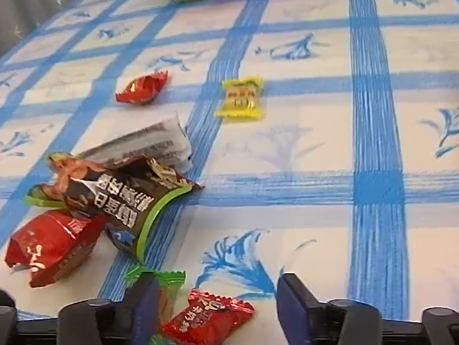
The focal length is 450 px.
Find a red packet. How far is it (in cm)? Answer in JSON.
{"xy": [54, 247], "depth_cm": 20.9}
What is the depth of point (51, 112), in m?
0.393
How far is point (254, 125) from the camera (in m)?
0.298
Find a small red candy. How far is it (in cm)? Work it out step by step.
Location: (206, 322)
Opposite edges: (187, 301), (228, 338)
Apparent size = √((228 − 187)² + (338 − 301)²) = 55 px
Real size ≈ 2.3 cm
Distance from the camera = focal length × real size / apparent size = 450 × 2.3 / 55 = 18.8 cm
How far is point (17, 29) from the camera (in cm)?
89.6
